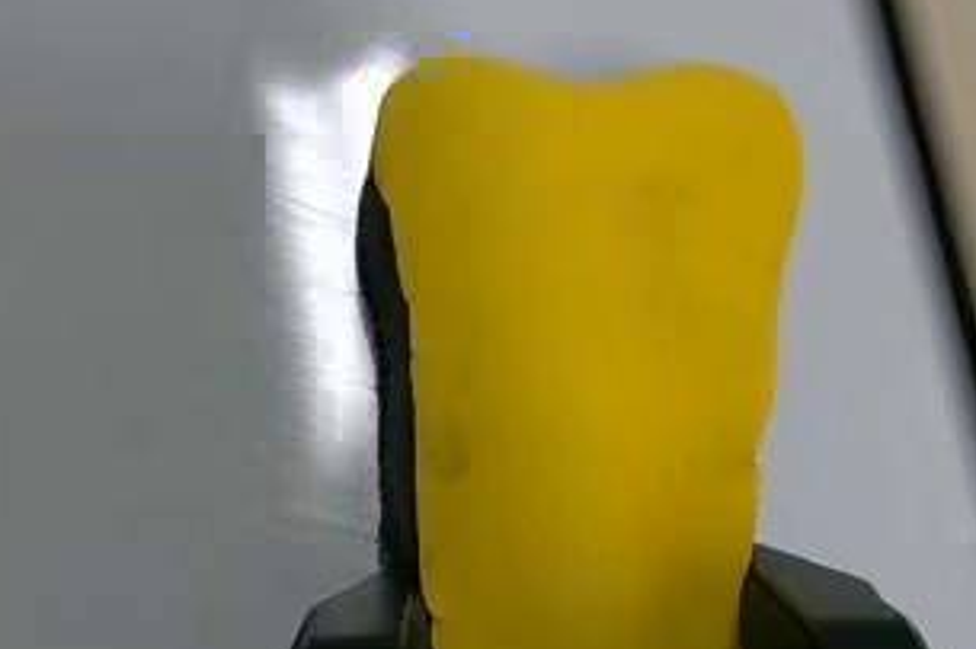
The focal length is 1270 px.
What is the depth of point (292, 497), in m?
0.111
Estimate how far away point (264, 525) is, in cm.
11.0
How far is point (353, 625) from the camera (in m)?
0.084
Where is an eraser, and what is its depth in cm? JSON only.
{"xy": [593, 589], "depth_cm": 9.0}
